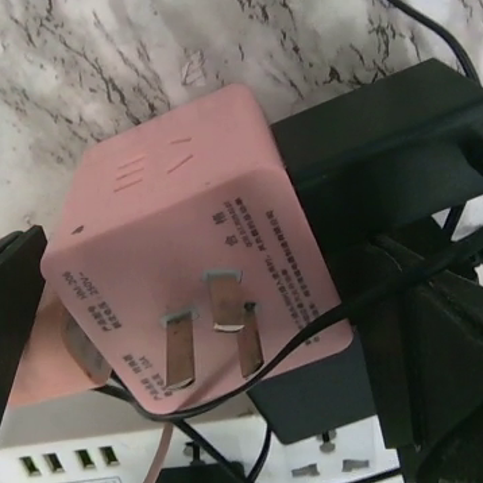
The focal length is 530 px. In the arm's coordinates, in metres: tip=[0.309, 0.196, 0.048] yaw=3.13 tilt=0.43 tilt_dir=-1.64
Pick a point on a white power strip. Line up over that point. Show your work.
White power strip: pixel (80, 443)
Spot straight below the gripper: (196, 243)
Error right in the image ~ -0.047 m
Error up in the image ~ -0.092 m
Image right, in the arm's axes = (cos(yaw), sin(yaw)) = (cos(3.13), sin(3.13)) = (-1.000, 0.012)
Image up, in the arm's axes = (-sin(yaw), cos(yaw)) = (-0.012, -1.000)
Move = error right * image right + error up * image up = -0.047 * (-1.000, 0.012) + (-0.092) * (-0.012, -1.000) = (0.048, 0.091) m
Target = tip + move = (0.309, 0.196) + (0.048, 0.091) = (0.357, 0.287) m
Length of the move = sqrt(0.048**2 + 0.091**2) = 0.103 m
Lined up to begin with (within 0.02 m)? 0.103 >= 0.02, so no
